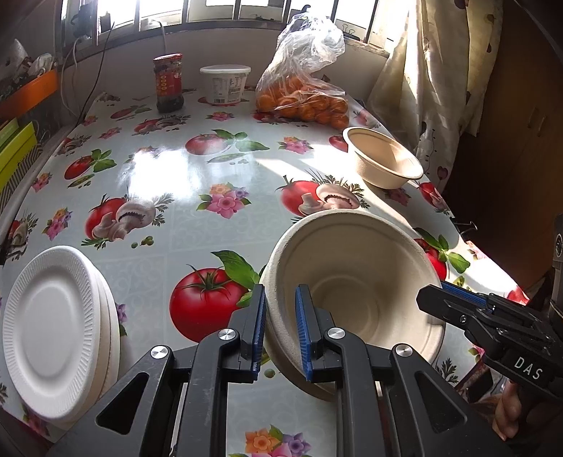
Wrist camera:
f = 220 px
Quick sanity check: the surface at (186, 308) more than 10 cm out from the camera?
Answer: yes
Find the tabletop. Give the pixel, then the depth in cm.
Answer: (193, 195), 24.3 cm
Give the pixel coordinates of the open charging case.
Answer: I can't tell, because I don't see any open charging case.
Tell me if the surface at (373, 270) is beyond 13 cm from the camera.
Answer: yes
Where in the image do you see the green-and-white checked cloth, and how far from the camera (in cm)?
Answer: There isn't a green-and-white checked cloth in this view.
